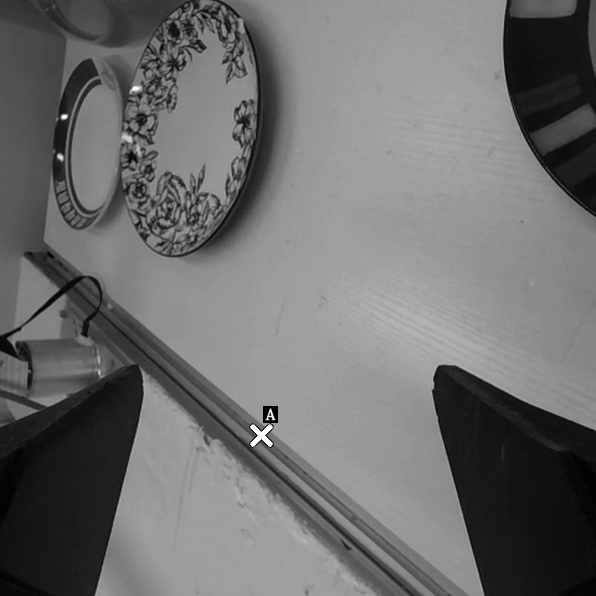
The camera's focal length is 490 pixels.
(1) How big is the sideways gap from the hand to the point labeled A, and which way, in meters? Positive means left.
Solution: 0.02
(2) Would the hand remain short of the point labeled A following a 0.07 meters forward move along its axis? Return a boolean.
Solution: True
